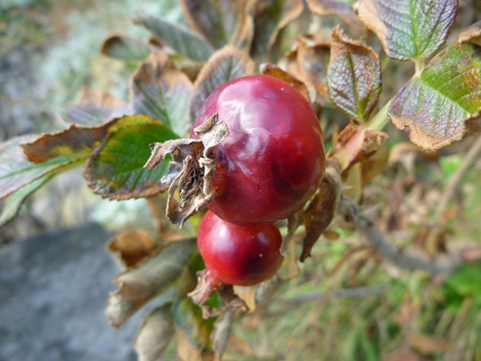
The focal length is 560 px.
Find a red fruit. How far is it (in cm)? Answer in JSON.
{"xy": [263, 150], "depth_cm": 8.7}
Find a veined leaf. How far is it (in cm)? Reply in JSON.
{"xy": [353, 76], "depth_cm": 11.0}
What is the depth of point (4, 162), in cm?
11.5
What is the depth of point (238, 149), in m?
0.087
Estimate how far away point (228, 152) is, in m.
0.088
